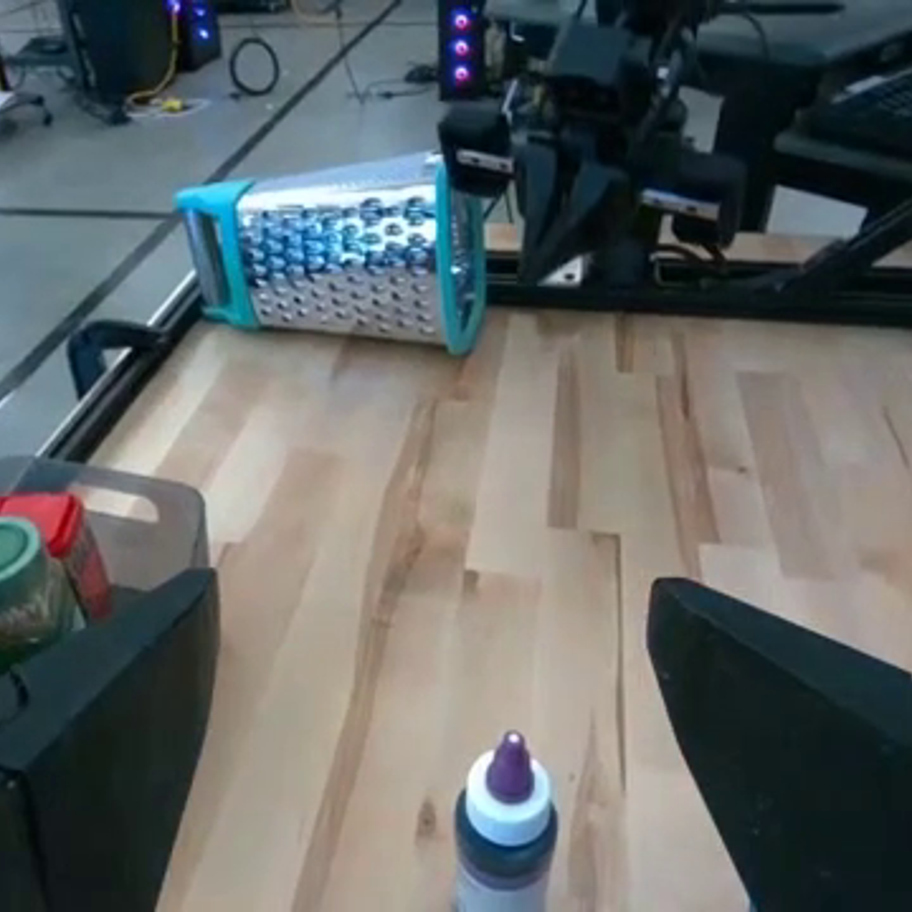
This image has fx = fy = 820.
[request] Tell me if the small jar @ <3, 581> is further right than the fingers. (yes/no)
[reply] No.
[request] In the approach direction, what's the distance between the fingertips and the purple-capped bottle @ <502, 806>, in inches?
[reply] 4.3 inches.
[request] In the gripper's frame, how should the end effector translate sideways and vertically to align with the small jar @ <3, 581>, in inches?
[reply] 6.2 inches left, 4.1 inches down.
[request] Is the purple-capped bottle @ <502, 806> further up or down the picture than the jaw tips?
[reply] Down.
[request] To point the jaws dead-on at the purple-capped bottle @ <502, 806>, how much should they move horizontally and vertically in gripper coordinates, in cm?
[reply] 3.4 centimetres right, 13.4 centimetres down.
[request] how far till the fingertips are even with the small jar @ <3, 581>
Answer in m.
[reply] 0.200 metres.
